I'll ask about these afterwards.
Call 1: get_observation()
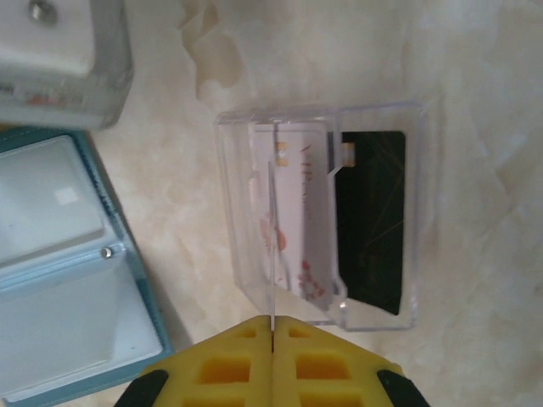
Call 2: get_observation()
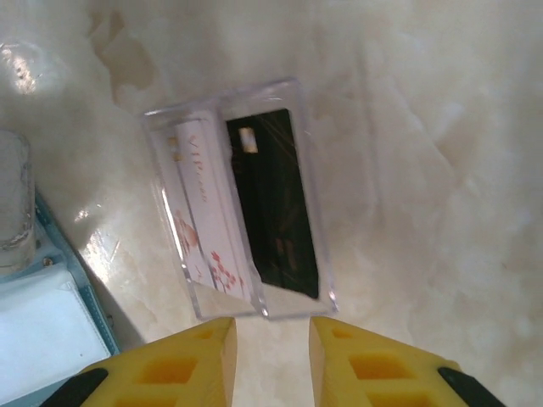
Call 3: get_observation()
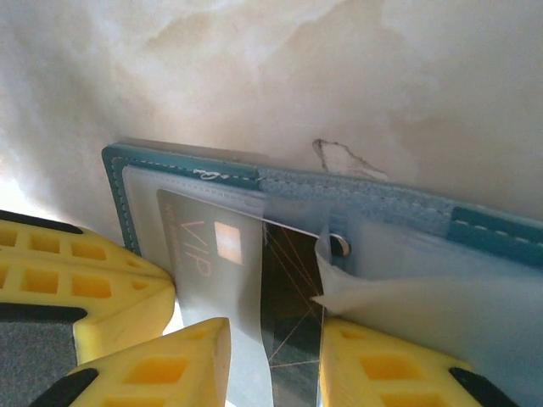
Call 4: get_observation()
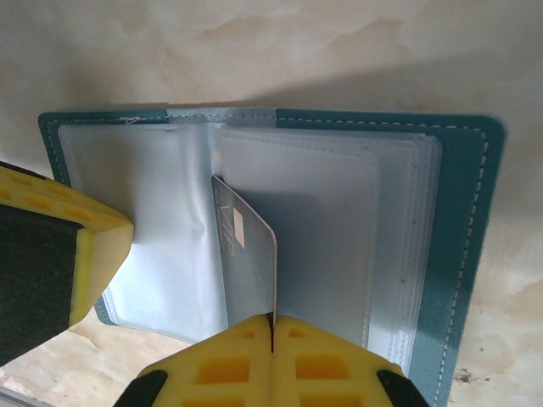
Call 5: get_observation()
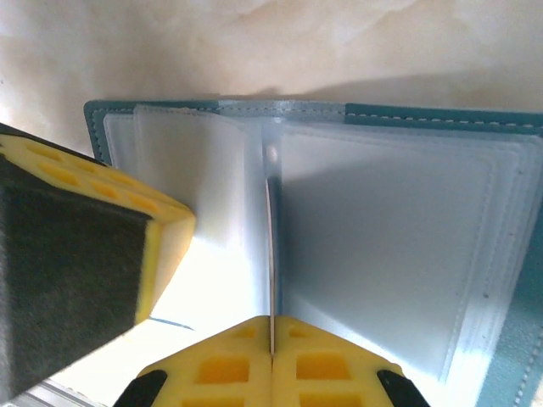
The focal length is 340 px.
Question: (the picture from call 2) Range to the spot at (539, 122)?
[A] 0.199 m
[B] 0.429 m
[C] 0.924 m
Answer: A

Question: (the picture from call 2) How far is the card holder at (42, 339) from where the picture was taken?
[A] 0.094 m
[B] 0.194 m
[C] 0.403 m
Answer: B

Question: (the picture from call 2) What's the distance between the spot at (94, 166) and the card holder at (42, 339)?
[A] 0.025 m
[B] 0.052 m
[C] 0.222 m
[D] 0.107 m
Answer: D

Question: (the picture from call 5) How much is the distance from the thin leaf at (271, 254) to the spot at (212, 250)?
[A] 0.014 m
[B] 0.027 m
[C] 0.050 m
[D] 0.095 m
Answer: B

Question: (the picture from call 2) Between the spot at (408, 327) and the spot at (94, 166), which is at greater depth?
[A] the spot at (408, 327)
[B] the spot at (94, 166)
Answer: A

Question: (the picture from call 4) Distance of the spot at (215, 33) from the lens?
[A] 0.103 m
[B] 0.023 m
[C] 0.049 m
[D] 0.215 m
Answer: A

